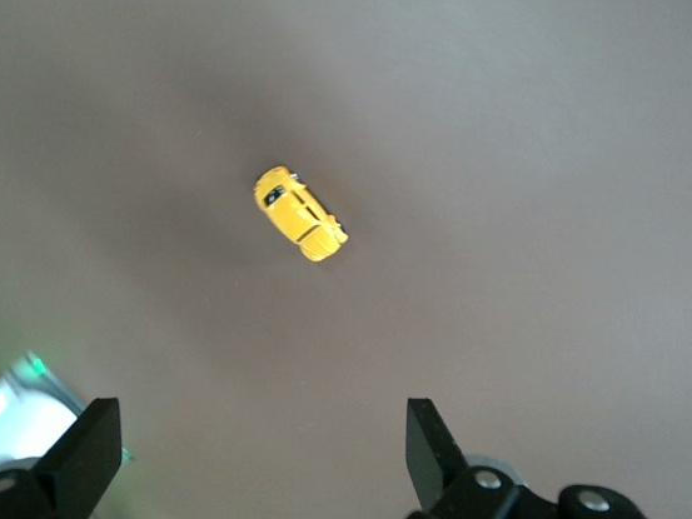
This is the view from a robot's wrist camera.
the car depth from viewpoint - 46.8 cm
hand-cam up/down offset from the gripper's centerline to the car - 5.9 cm up
